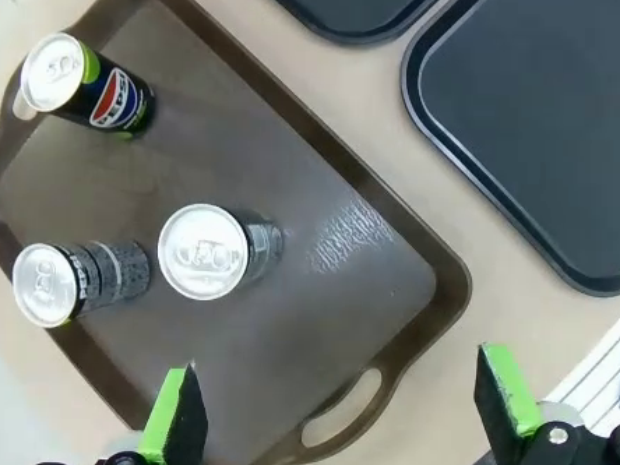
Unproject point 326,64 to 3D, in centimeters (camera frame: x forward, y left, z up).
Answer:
(37.9, -1.2, 13.1)

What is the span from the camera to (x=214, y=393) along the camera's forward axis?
397 millimetres

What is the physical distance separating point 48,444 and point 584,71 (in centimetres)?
59.4

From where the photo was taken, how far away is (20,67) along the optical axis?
0.388 metres

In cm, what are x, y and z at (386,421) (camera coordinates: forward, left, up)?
(38.4, -6.1, -15.2)

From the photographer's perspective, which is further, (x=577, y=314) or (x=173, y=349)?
(x=173, y=349)

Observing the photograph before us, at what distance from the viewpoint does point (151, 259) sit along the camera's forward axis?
0.397 meters

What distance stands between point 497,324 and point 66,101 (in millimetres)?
346

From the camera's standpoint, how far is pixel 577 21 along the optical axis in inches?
13.86

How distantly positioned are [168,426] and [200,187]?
0.303m

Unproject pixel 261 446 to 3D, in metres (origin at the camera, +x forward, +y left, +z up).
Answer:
(0.394, 0.041, -0.178)

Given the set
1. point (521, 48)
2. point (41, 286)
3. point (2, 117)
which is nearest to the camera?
point (41, 286)

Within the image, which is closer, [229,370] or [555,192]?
[555,192]

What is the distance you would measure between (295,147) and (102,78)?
0.500 feet

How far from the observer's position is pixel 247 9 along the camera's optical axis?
385 mm

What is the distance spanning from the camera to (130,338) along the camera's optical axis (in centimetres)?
40.4

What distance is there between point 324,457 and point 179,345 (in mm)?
147

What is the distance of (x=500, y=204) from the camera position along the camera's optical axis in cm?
36.2

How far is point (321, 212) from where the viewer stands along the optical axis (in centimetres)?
38.1

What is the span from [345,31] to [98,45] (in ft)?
0.711

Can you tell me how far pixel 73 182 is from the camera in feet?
1.330

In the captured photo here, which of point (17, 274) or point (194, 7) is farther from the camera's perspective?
point (194, 7)

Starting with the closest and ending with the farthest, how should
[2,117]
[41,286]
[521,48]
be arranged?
1. [41,286]
2. [521,48]
3. [2,117]
